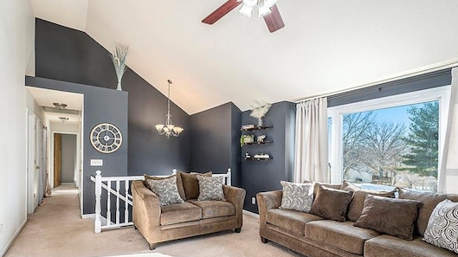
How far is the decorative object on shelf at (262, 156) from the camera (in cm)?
493.0
